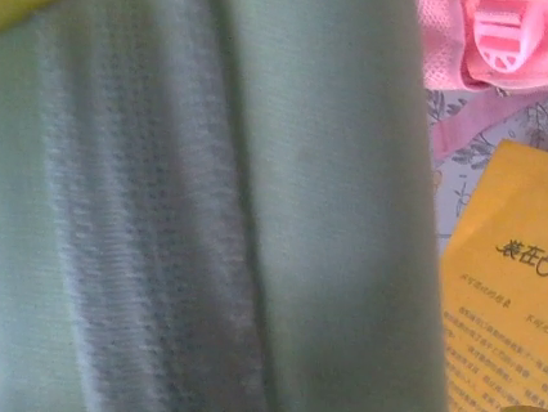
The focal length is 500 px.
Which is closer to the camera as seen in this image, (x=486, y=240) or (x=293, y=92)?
(x=293, y=92)

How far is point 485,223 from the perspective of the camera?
25.3cm

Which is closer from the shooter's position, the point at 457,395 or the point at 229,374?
the point at 229,374

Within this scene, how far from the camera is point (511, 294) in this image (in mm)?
231

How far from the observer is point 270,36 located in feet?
0.165

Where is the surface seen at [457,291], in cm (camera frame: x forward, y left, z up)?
(25.6, -9.7, -4.5)

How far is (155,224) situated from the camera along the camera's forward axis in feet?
0.169

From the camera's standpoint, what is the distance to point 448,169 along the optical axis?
30.5cm

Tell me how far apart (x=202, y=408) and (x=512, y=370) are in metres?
0.213

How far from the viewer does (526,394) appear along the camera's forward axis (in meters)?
0.213

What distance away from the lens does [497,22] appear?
227 millimetres

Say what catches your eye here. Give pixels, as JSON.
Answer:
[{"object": "case", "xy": [221, 256]}]

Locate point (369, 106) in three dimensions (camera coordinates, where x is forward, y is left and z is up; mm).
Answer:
(49, -9, 10)

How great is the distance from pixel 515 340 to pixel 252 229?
21.5 centimetres

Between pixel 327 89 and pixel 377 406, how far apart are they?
0.035 m

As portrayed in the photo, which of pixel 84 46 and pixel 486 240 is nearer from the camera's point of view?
pixel 84 46

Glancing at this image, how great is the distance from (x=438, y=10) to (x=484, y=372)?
0.607ft

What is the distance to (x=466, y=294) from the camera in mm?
252
